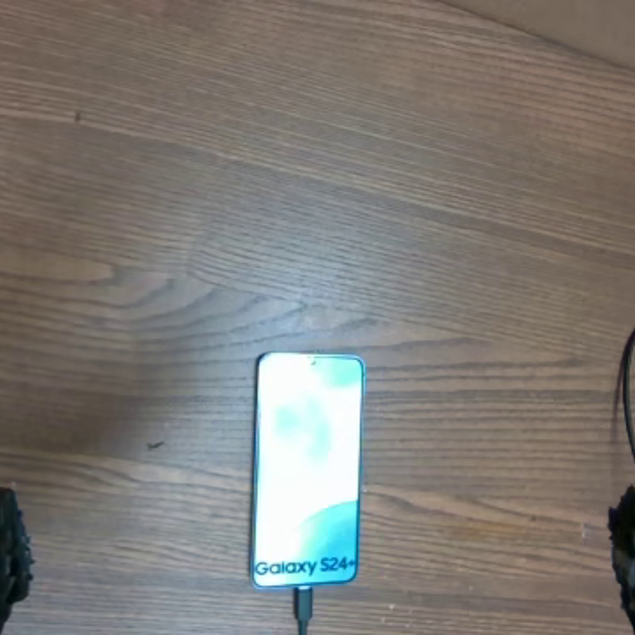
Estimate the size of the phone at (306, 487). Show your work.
Real size ~ 15.5 cm
Edge pixels: (303, 584), (311, 355)
Size in the image = sqrt((311 - 303)**2 + (584 - 355)**2) = 229 px
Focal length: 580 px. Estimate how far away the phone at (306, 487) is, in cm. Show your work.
Depth = focal length * real size / size in the image = 580 * 15.5 / 229 = 39.3 cm
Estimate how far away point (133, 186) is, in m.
0.38
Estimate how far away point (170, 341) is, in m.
0.38
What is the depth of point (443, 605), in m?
0.42
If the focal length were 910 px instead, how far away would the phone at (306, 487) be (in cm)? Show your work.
Depth = focal length * real size / size in the image = 910 * 15.5 / 229 = 61.6 cm
